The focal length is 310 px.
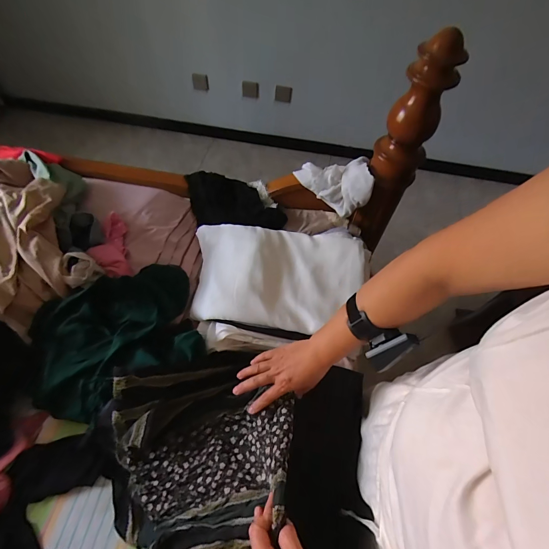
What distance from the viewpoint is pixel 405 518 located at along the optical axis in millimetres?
284

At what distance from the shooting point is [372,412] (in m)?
0.523

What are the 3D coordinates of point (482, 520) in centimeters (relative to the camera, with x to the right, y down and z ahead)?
(14.8, 17.5, 22.2)

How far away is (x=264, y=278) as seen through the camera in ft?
2.241

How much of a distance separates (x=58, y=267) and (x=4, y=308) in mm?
117

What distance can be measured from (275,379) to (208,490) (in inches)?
7.76

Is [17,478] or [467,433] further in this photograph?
[17,478]

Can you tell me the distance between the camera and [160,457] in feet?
1.813

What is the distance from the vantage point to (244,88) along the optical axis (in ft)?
5.715

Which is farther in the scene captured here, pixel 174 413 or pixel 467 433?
pixel 174 413

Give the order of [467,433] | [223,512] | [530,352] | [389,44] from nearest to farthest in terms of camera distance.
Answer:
[530,352]
[467,433]
[223,512]
[389,44]

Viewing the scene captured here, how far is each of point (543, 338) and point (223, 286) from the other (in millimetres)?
548

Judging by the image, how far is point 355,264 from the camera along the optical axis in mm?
703

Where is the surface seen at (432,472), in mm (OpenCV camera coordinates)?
(134, 168, 265)

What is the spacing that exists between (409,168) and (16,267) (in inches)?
33.50

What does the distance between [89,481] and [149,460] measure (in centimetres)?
13.6

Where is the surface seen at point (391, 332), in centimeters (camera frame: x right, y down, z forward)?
(16.3, 8.1, 43.4)

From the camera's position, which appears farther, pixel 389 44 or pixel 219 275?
pixel 389 44

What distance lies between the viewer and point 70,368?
56.4cm

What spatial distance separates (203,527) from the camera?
0.466m

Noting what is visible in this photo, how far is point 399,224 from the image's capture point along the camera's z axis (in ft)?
4.847

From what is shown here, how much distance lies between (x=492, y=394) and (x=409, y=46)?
3.477ft

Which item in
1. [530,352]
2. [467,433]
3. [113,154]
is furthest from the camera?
[113,154]
